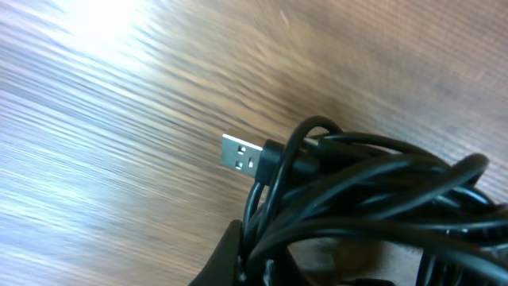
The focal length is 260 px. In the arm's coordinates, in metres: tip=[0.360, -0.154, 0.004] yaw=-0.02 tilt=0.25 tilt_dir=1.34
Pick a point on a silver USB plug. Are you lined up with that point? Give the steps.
Silver USB plug: at (242, 144)
Spot straight below the gripper: (250, 212)
Gap right in the image ≈ -0.004 m
Gap up in the image ≈ 0.033 m
Image right, in the arm's axes = (cos(yaw), sin(yaw)) = (cos(-0.02), sin(-0.02)) = (1.000, -0.020)
Image up, in the arm's axes = (-sin(yaw), cos(yaw)) = (0.020, 1.000)
Move = gap right × image right + gap up × image up = -0.004 × (1.000, -0.020) + 0.033 × (0.020, 1.000) = (-0.003, 0.033) m
Target = tip + move = (0.360, -0.154) + (-0.003, 0.033) = (0.357, -0.121) m
Distance to move = √((-0.003)² + 0.033²) = 0.033 m
Lined up (within 0.02 m)? 0.033 ≥ 0.02, so no
